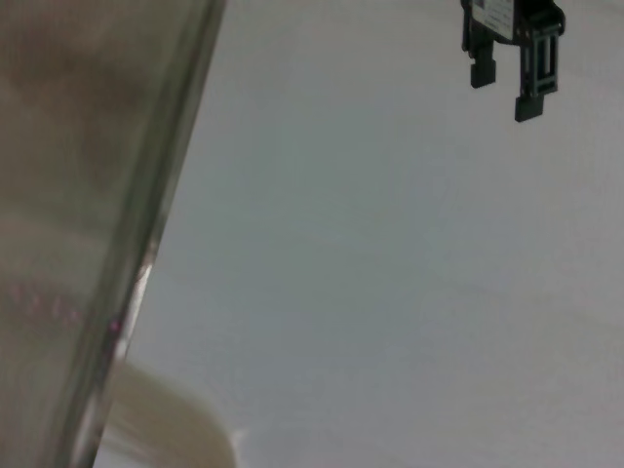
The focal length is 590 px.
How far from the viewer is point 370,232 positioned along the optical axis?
560 millimetres

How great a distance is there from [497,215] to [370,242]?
0.444ft

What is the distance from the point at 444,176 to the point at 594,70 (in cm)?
22.1

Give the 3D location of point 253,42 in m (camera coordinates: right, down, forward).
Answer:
(-0.064, -0.189, 0.581)

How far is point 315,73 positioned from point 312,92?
2.0cm

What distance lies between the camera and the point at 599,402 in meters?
0.566

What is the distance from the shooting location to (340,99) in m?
0.585

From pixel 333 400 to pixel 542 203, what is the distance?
0.953ft

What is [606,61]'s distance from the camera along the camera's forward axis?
653 millimetres

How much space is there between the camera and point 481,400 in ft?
1.785

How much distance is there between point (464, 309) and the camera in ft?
1.843

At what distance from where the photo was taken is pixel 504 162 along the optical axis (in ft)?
1.986

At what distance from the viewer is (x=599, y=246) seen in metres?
0.606

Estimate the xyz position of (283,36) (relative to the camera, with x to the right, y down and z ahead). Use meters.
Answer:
(-0.035, -0.197, 0.588)

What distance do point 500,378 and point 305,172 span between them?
0.266m

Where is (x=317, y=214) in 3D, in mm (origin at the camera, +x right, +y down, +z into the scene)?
(-1, -19, 554)

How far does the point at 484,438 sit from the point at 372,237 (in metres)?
0.207

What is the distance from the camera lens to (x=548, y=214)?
60.2 cm
